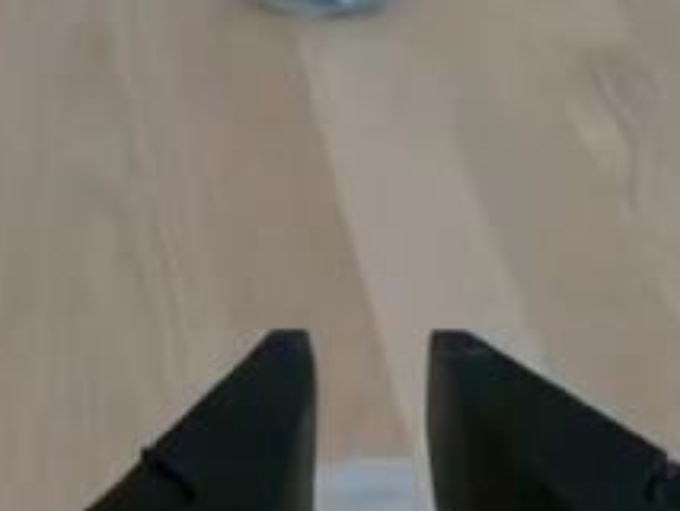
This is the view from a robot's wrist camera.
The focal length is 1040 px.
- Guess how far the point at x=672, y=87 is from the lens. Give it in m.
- 0.417 metres
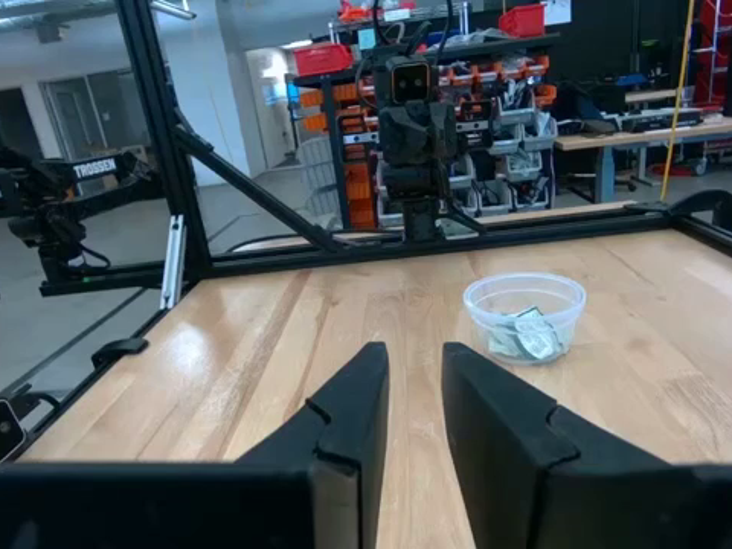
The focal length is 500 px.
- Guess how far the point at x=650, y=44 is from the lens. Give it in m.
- 3.653 metres
